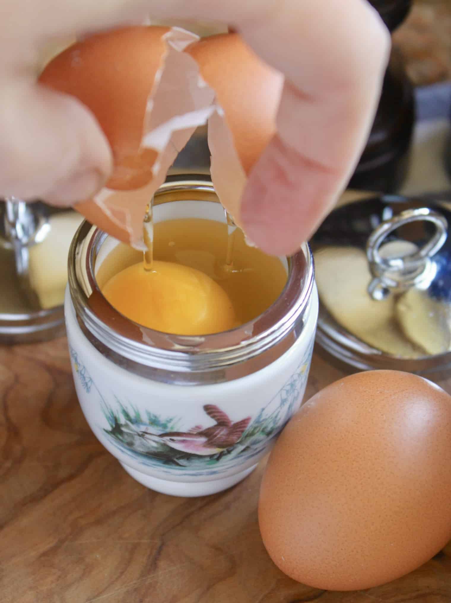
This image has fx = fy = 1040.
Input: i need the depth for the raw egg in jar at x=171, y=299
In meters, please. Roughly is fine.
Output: The raw egg in jar at x=171, y=299 sits 0.27 meters from the camera.
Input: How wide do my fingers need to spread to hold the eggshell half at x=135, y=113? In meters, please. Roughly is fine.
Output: The breadth of the eggshell half at x=135, y=113 is about 0.04 meters.
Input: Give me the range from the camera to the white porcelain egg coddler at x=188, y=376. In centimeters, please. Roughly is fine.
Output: Seen from the camera, the white porcelain egg coddler at x=188, y=376 lies at a depth of 25 centimeters.
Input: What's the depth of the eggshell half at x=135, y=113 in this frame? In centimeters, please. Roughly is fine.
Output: Looking through the camera, the eggshell half at x=135, y=113 is about 20 centimeters away.
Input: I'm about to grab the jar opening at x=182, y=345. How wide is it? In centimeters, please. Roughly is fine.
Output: The true width of the jar opening at x=182, y=345 is 6 centimeters.
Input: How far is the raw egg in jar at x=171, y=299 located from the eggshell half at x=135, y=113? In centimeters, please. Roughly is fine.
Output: The Euclidean distance from the raw egg in jar at x=171, y=299 to the eggshell half at x=135, y=113 measures 7 centimeters.
